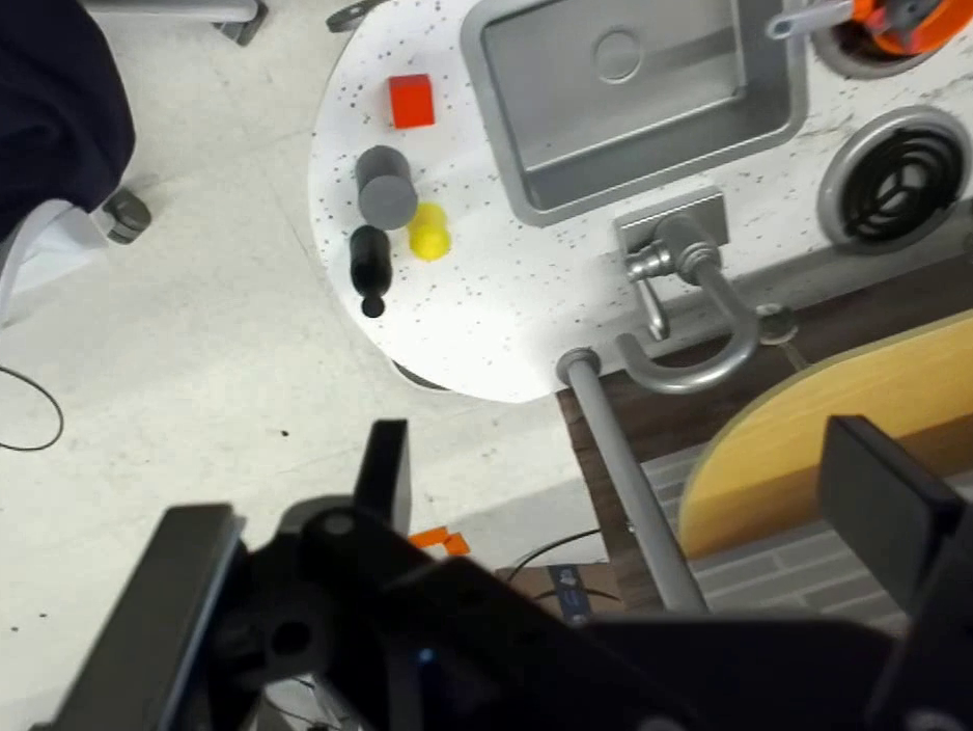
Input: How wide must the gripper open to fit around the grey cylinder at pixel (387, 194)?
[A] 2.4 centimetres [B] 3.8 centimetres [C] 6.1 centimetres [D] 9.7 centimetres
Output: [B] 3.8 centimetres
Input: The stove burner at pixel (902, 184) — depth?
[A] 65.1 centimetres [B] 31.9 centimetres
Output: [A] 65.1 centimetres
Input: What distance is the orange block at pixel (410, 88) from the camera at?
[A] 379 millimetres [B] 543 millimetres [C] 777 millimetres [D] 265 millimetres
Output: [B] 543 millimetres
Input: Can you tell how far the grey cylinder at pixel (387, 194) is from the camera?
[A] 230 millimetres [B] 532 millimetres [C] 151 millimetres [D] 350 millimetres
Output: [B] 532 millimetres
